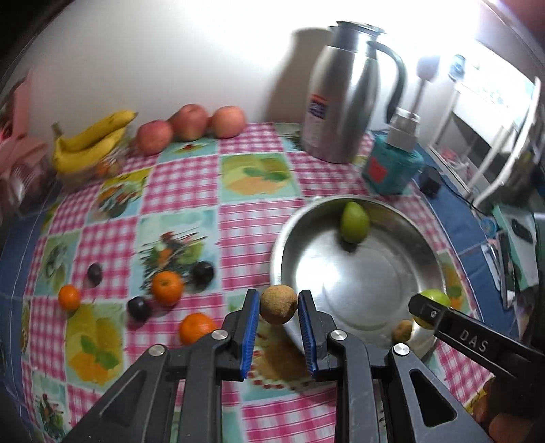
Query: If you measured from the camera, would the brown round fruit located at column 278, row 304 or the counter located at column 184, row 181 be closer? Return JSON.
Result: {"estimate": "brown round fruit"}
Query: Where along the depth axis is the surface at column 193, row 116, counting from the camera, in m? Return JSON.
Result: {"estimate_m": 0.335}
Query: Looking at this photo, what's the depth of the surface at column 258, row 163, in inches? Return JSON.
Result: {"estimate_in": 13.3}
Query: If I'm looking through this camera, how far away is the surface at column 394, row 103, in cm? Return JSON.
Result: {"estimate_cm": 22.8}
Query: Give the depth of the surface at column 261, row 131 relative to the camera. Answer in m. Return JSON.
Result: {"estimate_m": 0.408}
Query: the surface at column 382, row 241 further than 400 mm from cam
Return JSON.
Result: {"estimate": false}
